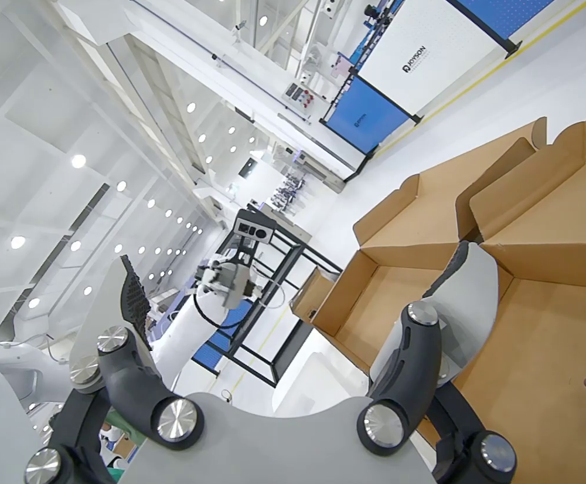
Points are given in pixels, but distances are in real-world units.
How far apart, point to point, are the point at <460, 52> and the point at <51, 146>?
The 3D distance between the point at <460, 52> and the point at <51, 146> comes to 454 cm.
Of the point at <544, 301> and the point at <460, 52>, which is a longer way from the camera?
In terms of distance to the camera, between the point at <544, 301> and the point at <460, 52> the larger belongs to the point at <460, 52>.
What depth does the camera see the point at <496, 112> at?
Measured from the camera, the point at <496, 112> is 206 cm away.
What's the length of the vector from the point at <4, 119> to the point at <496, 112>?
Measured point to point, the point at <4, 119> and the point at <496, 112> are 420 cm apart.
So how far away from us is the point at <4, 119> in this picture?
The point at <4, 119> is at a depth of 234 cm.
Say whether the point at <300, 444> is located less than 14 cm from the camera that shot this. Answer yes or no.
Yes
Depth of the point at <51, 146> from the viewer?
The camera's distance to the point at <51, 146> comes out to 293 cm.
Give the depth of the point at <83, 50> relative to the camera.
The range from the camera to the point at <83, 50> is 255 cm.
